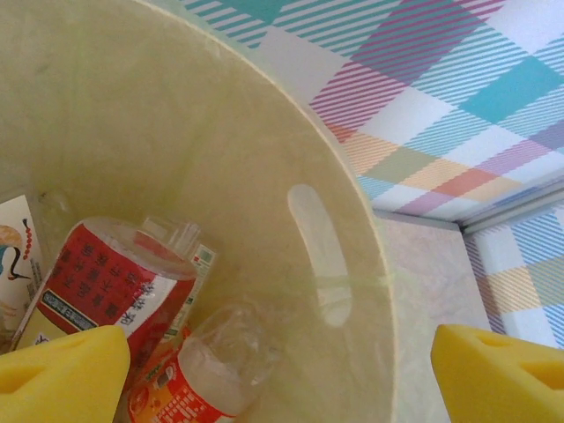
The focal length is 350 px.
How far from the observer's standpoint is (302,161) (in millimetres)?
205

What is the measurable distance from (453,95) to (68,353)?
44.6 centimetres

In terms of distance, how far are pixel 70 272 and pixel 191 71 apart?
0.408 ft

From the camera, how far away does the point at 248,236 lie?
0.831ft

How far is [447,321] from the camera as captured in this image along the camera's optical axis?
647mm

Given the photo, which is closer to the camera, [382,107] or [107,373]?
[107,373]

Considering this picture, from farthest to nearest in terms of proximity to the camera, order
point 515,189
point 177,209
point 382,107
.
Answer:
point 515,189
point 382,107
point 177,209

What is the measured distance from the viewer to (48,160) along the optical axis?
0.23 meters

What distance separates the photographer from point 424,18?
0.30 meters

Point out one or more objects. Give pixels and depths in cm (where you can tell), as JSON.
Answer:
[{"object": "red-labelled bottle", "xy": [106, 287], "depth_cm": 16.9}, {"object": "white printed carton", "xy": [12, 256]}, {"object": "orange-red label", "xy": [181, 399]}, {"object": "bin", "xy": [263, 149], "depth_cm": 21.5}]

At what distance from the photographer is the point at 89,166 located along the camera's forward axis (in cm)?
25.2

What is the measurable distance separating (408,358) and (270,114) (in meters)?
0.52

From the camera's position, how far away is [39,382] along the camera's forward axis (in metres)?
0.06

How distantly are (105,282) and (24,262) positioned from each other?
6.1cm

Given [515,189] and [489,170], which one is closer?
[489,170]

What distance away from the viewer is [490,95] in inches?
16.11

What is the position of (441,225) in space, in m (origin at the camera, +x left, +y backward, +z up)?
(-0.374, -0.780, -0.028)

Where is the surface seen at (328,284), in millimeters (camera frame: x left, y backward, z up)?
(-30, -205, -42)
